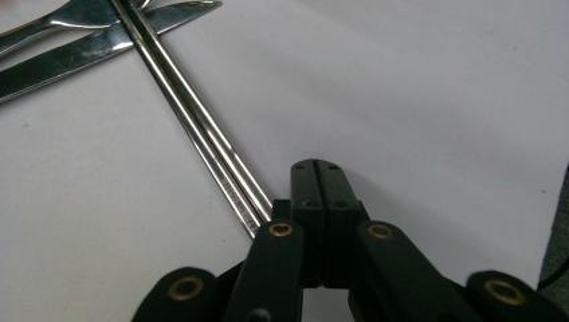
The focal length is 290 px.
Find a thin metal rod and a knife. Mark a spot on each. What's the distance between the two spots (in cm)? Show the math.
Thin metal rod: at (247, 199), depth ≈ 11.1 cm
Knife: at (78, 55), depth ≈ 12.3 cm
Gap in the image plane ≈ 9.5 cm
Depth gap = 12.3 − 11.1 = 1.2 cm
Total distance = √(gap in the image plane² + depth gap²) = √(9.5² + 1.2²) = 9.6 cm
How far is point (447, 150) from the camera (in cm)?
11.7
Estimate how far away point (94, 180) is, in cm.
11.0
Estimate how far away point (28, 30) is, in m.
0.126
